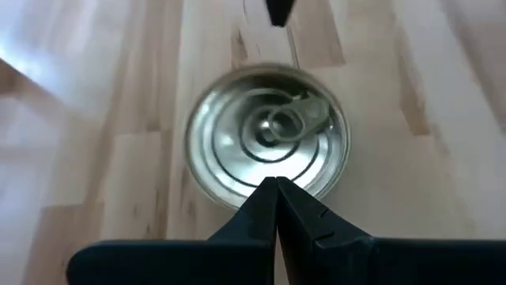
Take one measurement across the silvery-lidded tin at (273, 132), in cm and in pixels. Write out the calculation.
Physical span ≈ 9.0 cm
Endpoints: (186, 143), (348, 124)
Span in pixels = √((348 − 186)² + (143 − 124)²) = 163 px
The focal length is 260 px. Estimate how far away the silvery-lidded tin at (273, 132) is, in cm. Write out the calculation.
Distance from the camera = focal length × physical span / span in pixels = 260 × 9.0 / 163 = 14.4 cm
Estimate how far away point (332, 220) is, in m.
0.067
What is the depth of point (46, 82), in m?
0.216
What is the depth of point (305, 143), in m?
0.141
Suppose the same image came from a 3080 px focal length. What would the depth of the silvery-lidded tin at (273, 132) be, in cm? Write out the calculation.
Distance from the camera = focal length × physical span / span in pixels = 3080 × 9.0 / 163 = 170.1 cm
